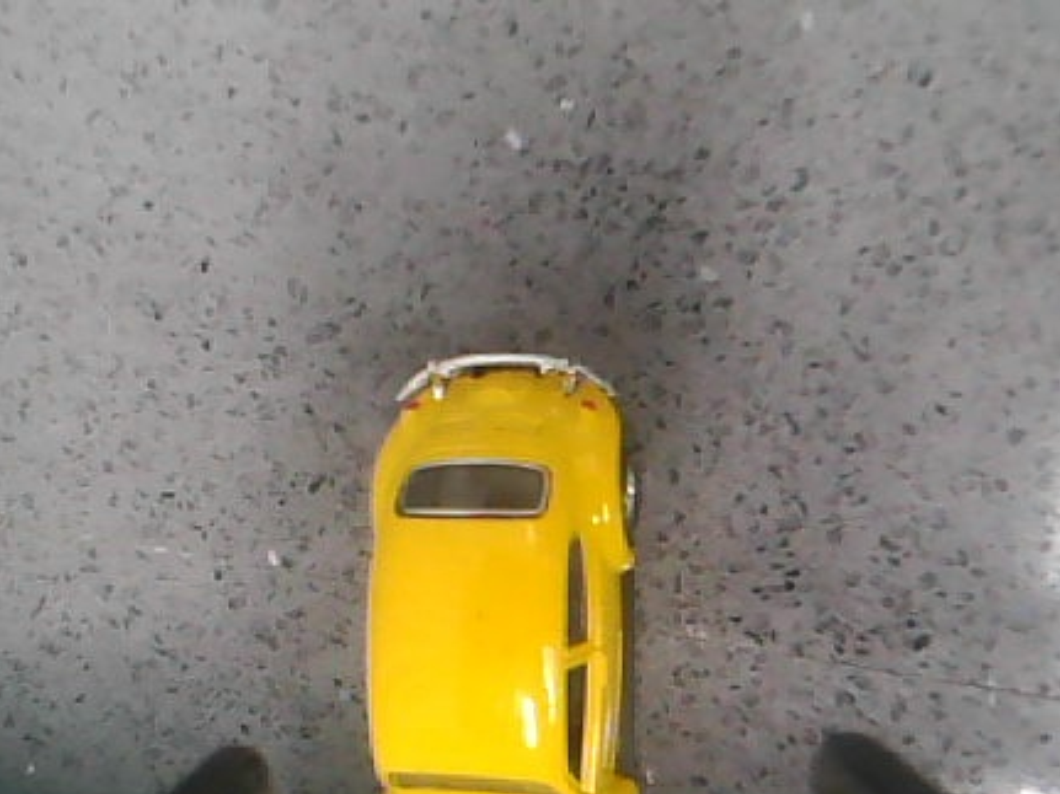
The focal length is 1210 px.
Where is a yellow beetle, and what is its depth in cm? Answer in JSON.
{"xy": [505, 480], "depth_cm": 20.2}
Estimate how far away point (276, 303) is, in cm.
24.2
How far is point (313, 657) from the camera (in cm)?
24.7
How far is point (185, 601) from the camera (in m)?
0.25
